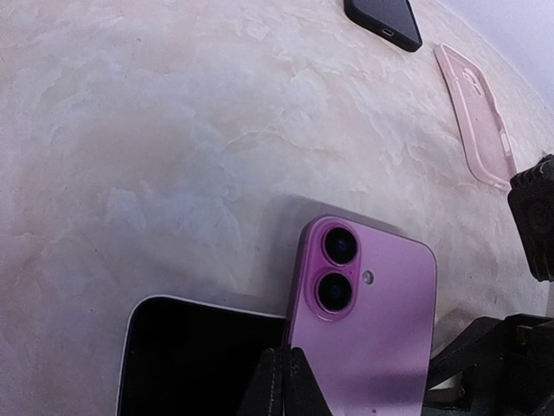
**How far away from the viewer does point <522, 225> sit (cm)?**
11 centimetres

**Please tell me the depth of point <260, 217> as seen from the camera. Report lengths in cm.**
13 centimetres

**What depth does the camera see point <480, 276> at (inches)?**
7 inches

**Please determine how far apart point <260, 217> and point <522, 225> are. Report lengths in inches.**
5 inches

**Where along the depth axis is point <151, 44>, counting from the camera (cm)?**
13 centimetres

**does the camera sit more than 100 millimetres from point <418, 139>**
Yes

